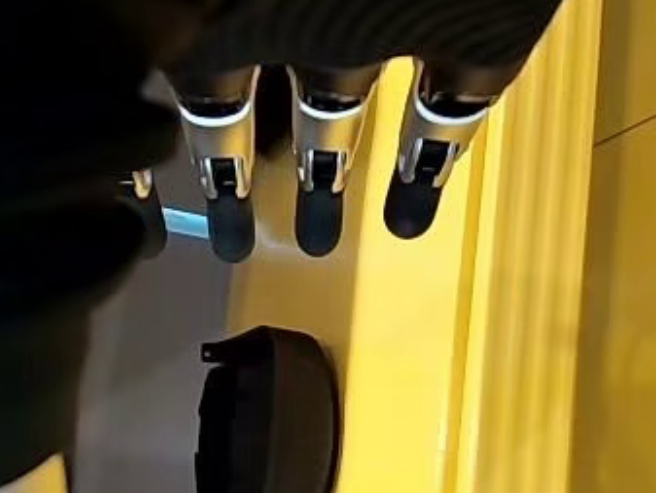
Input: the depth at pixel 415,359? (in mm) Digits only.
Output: 273
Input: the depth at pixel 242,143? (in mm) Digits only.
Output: 151
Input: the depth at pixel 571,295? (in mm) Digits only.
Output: 251
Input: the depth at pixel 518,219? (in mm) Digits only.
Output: 249
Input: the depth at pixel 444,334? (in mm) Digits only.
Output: 255
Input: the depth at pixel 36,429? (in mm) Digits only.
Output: 60
